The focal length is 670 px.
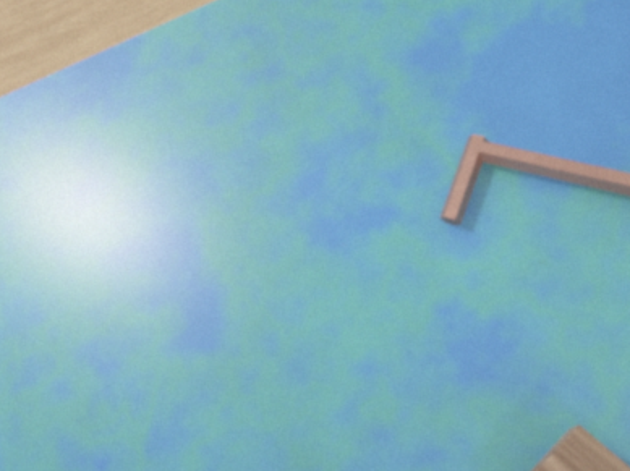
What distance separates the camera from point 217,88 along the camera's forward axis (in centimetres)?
28.0

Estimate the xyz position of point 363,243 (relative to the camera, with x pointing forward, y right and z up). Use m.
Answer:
(0.242, 0.017, -0.003)

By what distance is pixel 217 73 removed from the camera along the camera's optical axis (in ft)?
0.928

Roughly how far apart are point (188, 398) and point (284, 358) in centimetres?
3.9

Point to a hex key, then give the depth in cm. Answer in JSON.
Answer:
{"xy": [570, 173], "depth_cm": 22.4}

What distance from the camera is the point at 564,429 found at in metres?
0.205

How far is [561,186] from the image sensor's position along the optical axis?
0.230 meters

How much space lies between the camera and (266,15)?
0.935 feet

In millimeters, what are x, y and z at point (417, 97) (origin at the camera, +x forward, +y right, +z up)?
(255, 38, 51)

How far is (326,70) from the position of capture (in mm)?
269

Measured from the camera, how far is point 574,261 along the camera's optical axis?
0.724ft

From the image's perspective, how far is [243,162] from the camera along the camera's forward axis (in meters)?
0.266
